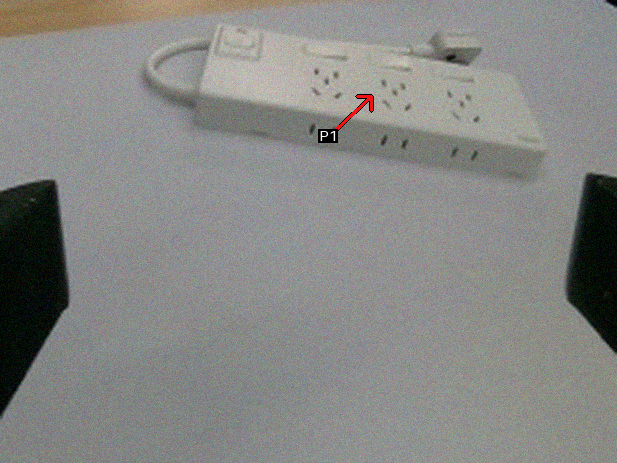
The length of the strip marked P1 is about 0.251m.
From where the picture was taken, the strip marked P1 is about 0.354m away.
